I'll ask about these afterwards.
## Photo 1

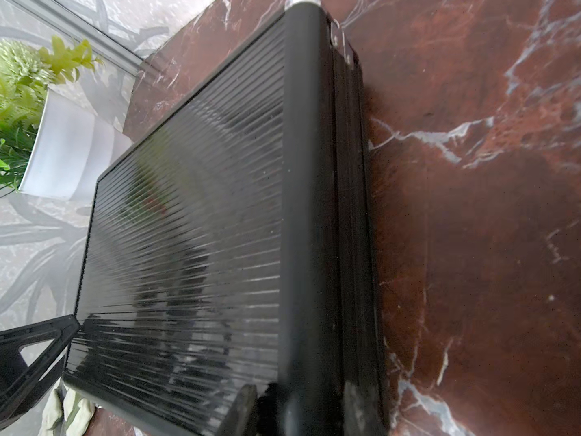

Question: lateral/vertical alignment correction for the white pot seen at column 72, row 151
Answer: 272 millimetres left / 31 millimetres up

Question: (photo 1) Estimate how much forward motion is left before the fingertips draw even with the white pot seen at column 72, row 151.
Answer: 273 millimetres

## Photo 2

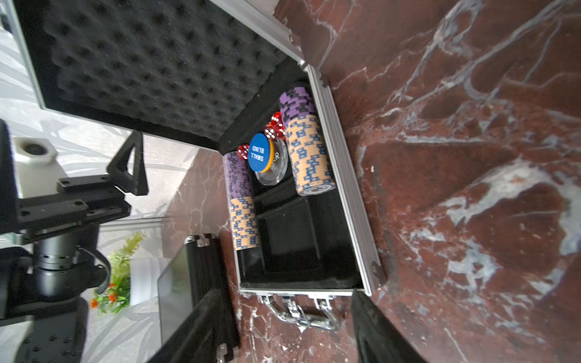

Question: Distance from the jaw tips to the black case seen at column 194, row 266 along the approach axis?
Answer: 202 millimetres

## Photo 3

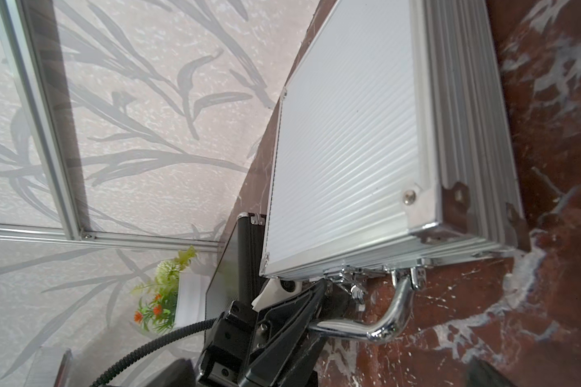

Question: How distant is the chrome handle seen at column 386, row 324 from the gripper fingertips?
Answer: 80 millimetres

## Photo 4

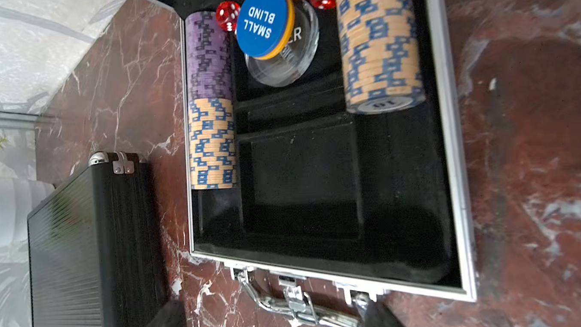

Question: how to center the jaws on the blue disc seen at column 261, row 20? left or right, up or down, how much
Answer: 9 millimetres left / 71 millimetres up

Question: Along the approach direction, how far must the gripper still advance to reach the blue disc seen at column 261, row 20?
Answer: 165 millimetres

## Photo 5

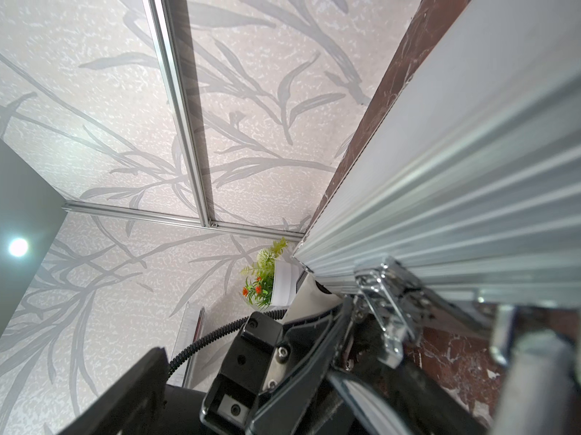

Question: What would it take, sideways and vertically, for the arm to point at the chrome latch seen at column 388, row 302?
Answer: 43 millimetres right / 20 millimetres up

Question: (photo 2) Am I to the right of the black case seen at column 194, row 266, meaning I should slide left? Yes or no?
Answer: yes

